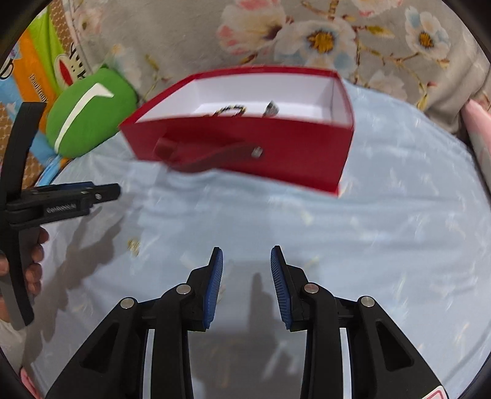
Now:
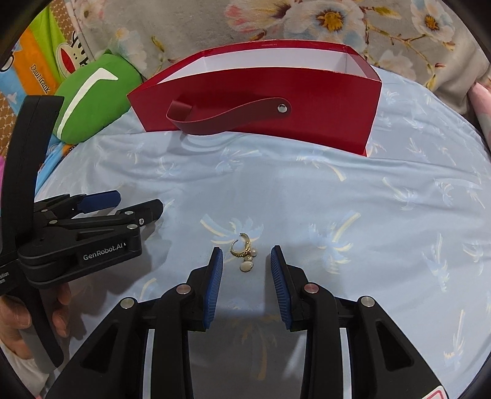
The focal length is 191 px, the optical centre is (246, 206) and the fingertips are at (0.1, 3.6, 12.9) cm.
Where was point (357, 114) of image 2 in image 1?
[330, 158]
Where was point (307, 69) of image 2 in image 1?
[280, 118]
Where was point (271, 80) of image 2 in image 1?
[248, 128]
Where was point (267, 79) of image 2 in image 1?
[245, 126]
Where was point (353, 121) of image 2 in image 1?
[325, 164]
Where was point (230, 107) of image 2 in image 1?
[211, 150]
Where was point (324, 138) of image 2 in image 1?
[298, 177]
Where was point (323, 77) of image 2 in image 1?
[297, 125]
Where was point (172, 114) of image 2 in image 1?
[159, 151]
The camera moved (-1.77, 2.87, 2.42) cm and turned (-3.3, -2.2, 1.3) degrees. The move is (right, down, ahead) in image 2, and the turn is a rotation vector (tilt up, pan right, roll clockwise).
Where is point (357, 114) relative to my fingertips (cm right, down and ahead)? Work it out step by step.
In image 1: (330, 158)
Lens distortion: too large to triangulate
Depth by eye ≈ 14.8 cm
Right of the camera ≈ 11.0 cm
Down from the camera ≈ -9.1 cm
Offset = (right, down, depth) - fingertips = (11.0, -9.1, 14.8) - (0.1, 3.6, 12.9) = (10.9, -12.7, 1.9) cm
Between the fingers? no
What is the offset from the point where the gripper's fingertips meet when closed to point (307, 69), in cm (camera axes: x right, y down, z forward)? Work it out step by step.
In image 1: (280, 118)
Lens distortion: too large to triangulate
Depth by eye ≈ 13.1 cm
Right of the camera ≈ 5.4 cm
Down from the camera ≈ -12.1 cm
Offset = (right, down, depth) - fingertips = (5.4, -12.1, 13.1) - (0.1, 3.6, 12.9) = (5.3, -15.7, 0.2) cm
Between the fingers? no
